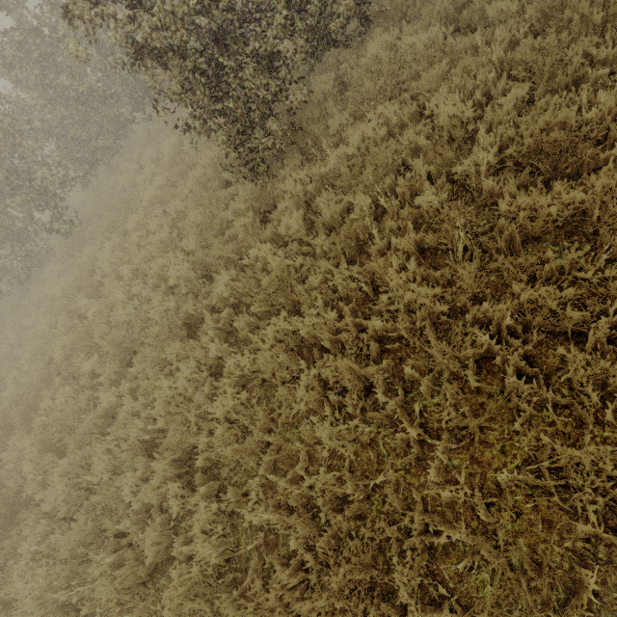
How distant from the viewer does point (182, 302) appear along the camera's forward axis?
6.16 meters

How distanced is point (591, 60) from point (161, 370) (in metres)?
7.72

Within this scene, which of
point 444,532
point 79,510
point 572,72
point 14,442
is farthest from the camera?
point 14,442

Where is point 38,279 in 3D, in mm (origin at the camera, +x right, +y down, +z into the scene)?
(-10005, -1088, 11414)

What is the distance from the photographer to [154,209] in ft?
28.9

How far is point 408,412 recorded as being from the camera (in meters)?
3.31

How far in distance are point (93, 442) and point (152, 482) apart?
6.69 feet

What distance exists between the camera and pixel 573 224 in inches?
131

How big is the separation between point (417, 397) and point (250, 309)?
3.09 metres

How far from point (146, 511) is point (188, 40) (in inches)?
274

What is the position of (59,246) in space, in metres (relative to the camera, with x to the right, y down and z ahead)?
(-8.53, -2.13, 10.55)

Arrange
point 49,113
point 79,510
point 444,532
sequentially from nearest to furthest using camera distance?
point 444,532 < point 79,510 < point 49,113

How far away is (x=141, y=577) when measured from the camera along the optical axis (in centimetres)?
395

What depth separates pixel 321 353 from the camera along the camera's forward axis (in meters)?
4.19

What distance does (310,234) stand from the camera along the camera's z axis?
5.26m

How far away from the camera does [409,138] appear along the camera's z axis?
4.74 m

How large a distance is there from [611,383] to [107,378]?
7.57 metres

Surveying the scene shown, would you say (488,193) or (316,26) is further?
(316,26)

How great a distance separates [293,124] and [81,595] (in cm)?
802

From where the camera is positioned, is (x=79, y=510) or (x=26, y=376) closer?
(x=79, y=510)

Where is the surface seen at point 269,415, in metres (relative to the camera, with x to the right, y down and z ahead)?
(-0.53, 1.44, 4.17)

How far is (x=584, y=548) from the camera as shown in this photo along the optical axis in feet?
7.48

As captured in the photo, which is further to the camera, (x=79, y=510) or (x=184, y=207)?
(x=184, y=207)
